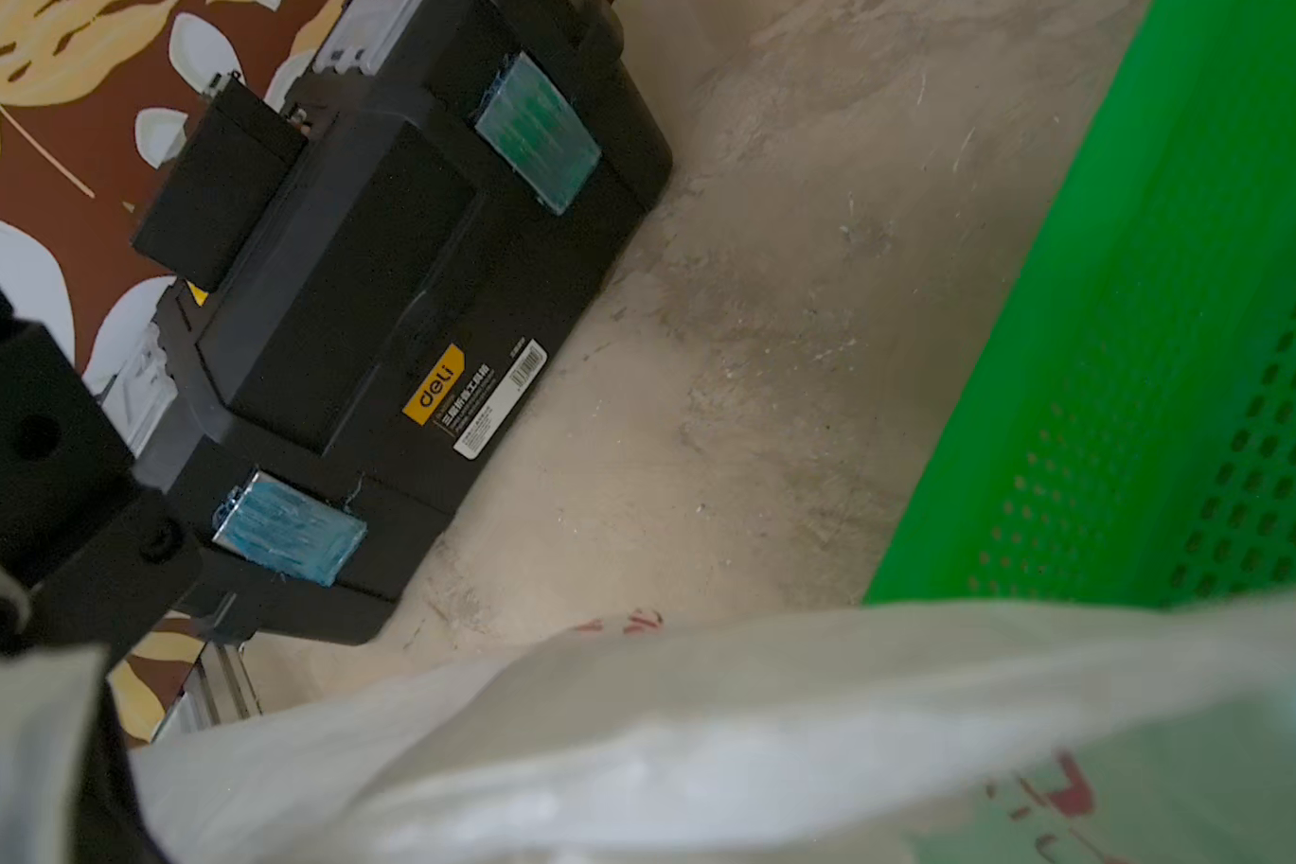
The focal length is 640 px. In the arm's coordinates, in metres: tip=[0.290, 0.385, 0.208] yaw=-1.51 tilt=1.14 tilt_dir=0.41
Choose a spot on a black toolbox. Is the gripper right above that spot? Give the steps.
Black toolbox: at (392, 229)
Spot straight below the gripper: (566, 813)
Offset right in the image ≈ -0.149 m
Offset up in the image ≈ 0.266 m
Image right, in the arm's axes = (cos(yaw), sin(yaw)) = (cos(-1.51), sin(-1.51)) = (0.061, -0.998)
Image up, in the arm's axes = (-sin(yaw), cos(yaw)) = (0.998, 0.061)
Move = offset right × image right + offset up × image up = -0.149 × (0.061, -0.998) + 0.266 × (0.998, 0.061) = (0.256, 0.165) m
New position = tip + move = (0.290, 0.385) + (0.256, 0.165) = (0.546, 0.550) m
Length of the move = √(0.256² + 0.165²) = 0.305 m
Lined up (within 0.02 m)? 0.305 ≥ 0.02, so no
